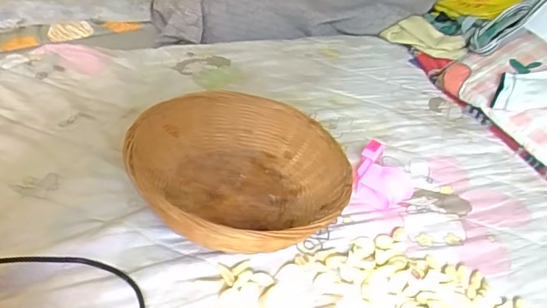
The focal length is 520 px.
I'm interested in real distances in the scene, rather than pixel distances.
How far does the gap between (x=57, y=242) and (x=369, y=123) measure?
1.541ft

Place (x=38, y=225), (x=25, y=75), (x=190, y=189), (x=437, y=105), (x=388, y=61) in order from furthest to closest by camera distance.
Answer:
(x=388, y=61), (x=437, y=105), (x=25, y=75), (x=190, y=189), (x=38, y=225)

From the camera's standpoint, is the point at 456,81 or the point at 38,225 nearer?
the point at 38,225

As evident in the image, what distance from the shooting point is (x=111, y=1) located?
110.7 centimetres

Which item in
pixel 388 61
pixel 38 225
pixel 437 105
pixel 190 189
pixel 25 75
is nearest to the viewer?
pixel 38 225

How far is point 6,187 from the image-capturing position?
0.57m

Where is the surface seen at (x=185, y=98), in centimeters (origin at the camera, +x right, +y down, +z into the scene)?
(-11.1, -7.0, 65.1)

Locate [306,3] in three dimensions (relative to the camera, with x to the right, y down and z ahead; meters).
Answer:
(0.065, -0.294, 1.009)

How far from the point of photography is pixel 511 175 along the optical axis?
73.7 centimetres

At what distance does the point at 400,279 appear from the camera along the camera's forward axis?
0.55 meters

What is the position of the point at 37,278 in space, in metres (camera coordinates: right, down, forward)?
(-0.222, 0.117, 0.485)

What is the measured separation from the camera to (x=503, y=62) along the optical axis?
34.14 inches

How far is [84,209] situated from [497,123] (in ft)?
2.06

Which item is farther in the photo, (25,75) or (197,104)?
(25,75)

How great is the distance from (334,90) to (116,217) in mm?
438

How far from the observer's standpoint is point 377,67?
0.96 m

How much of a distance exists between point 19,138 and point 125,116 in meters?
0.14

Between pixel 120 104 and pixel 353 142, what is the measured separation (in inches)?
13.35

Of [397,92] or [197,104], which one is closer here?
[197,104]

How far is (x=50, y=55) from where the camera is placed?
2.691 feet

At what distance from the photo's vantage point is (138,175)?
52.5 cm

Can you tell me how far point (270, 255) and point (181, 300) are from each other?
0.10 m

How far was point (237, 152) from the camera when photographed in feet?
2.24
